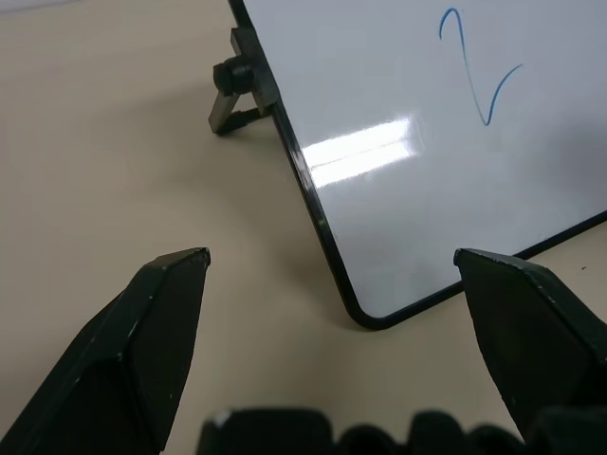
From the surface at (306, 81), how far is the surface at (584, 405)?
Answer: 0.140 m
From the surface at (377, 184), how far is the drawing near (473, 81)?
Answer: 0.070 m
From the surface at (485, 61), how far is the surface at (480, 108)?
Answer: 0.023 m
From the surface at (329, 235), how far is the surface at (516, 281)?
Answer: 0.084 m
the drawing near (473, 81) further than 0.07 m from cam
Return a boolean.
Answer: true
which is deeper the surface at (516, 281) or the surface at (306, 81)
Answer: the surface at (306, 81)
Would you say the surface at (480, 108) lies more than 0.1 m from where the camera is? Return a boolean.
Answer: true
